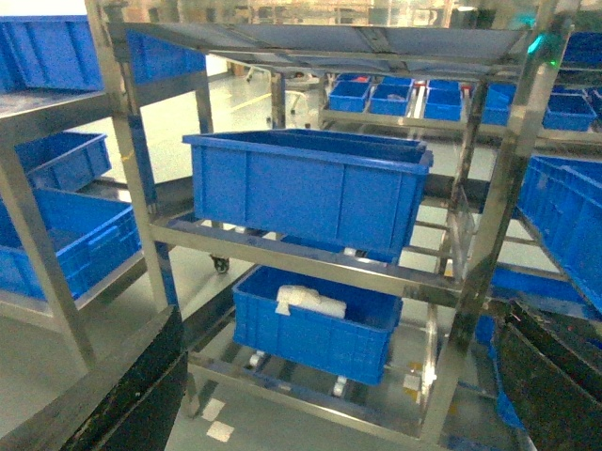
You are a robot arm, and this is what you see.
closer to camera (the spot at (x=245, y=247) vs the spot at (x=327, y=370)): The spot at (x=245, y=247)
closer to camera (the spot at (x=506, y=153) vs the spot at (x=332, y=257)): The spot at (x=506, y=153)
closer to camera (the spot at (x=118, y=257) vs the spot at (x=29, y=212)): The spot at (x=29, y=212)
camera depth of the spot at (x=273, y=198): 73.2 cm
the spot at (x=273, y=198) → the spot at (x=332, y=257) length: 16.2 cm
